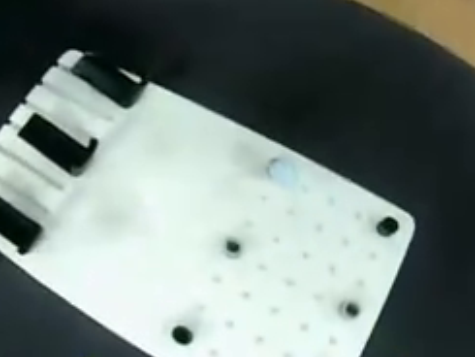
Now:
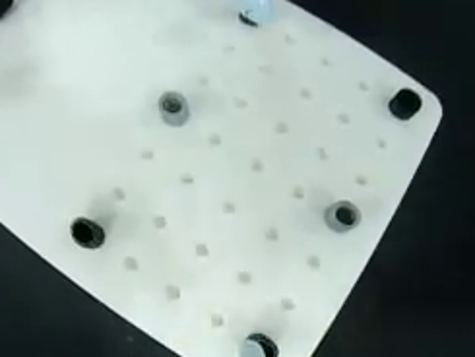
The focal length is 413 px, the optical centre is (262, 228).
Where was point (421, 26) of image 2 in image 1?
[398, 158]
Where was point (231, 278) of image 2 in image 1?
out of view
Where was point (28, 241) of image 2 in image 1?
[138, 344]
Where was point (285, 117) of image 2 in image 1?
[307, 246]
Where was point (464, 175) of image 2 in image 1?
[433, 268]
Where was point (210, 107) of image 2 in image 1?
[256, 244]
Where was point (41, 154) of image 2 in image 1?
[139, 280]
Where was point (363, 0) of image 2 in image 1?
[354, 145]
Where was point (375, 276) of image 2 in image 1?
[374, 346]
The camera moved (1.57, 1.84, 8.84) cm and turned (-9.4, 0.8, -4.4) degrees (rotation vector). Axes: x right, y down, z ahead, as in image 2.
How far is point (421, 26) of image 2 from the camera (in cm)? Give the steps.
Match in image 1: (398, 158)
Lens distortion: too large to triangulate
Depth by eye ≈ 19.1 cm
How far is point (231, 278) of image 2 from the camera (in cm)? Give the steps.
Match in image 1: out of view, so can't triangulate
Depth by eye ≈ 16.3 cm
